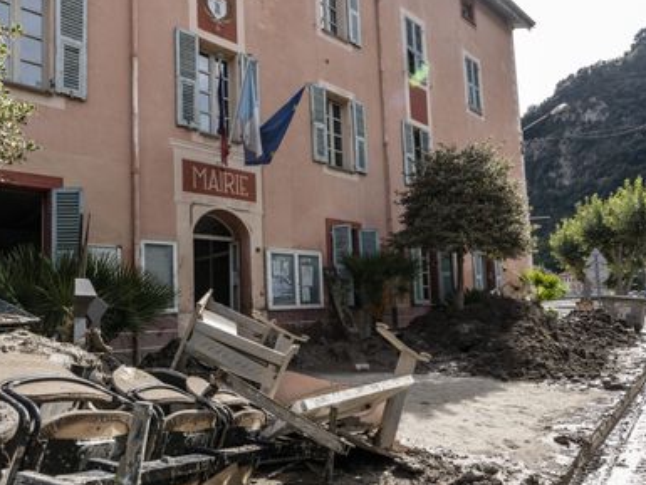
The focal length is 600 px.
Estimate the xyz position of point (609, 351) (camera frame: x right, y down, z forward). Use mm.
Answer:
(5989, 2311, 13131)

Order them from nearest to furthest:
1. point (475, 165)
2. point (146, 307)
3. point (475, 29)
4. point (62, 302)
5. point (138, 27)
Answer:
point (62, 302) → point (146, 307) → point (138, 27) → point (475, 165) → point (475, 29)

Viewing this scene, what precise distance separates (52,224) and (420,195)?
8167 mm

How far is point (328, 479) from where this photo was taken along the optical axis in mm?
3415

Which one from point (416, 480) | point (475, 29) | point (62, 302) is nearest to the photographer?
point (416, 480)

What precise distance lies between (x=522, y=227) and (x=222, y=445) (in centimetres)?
1174

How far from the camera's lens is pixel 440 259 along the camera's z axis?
16.1 metres

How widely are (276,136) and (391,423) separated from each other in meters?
7.05

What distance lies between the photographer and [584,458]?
5550mm

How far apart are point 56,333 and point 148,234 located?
11.2 ft

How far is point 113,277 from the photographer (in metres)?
7.03

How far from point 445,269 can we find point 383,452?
1258 centimetres

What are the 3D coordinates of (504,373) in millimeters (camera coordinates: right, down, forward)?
(2954, 2160, 10086)

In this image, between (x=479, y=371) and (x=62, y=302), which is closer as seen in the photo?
(x=62, y=302)

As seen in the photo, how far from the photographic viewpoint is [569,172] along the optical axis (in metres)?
74.5

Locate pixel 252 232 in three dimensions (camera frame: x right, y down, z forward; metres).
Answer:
(-1.27, -0.18, 10.74)

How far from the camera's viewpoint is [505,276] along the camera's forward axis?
63.9 feet

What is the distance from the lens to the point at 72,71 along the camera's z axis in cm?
822

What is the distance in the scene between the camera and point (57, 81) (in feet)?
26.2

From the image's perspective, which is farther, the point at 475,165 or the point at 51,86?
the point at 475,165

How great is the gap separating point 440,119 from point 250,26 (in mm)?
7379

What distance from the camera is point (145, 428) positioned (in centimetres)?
175

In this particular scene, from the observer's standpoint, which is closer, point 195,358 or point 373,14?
point 195,358
